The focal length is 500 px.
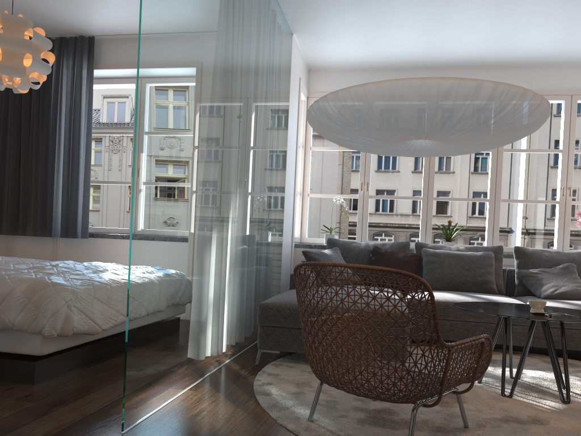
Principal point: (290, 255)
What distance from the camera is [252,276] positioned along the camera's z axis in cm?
377

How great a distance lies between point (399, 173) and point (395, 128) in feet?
195

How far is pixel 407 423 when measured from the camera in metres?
2.25

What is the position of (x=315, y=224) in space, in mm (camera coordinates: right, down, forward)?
(3128, -3955, 63581)

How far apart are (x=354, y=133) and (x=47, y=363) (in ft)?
7.05

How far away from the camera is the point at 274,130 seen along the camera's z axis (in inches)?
166

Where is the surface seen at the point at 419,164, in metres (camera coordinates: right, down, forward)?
(15.17, -10.73, 58.95)

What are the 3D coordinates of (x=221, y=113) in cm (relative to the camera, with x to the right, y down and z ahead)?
(-40, -83, 293)

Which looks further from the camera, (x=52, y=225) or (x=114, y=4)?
(x=52, y=225)

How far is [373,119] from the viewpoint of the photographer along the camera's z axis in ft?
9.10

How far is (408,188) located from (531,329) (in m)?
58.8

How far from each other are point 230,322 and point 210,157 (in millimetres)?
1116

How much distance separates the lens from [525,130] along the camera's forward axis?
2.92 m

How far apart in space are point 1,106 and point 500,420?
17.9 ft

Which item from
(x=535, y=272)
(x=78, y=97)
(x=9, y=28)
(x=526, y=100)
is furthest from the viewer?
(x=78, y=97)

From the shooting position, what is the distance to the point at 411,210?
59340 mm

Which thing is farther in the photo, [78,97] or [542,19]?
[78,97]

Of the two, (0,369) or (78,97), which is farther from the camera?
(78,97)

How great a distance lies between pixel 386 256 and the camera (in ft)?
15.7

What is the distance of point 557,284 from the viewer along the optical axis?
4295mm

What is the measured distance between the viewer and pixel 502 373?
9.10 feet

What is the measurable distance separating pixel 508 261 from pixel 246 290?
284cm

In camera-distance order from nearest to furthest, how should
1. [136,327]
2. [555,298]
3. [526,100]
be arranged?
[136,327] → [526,100] → [555,298]
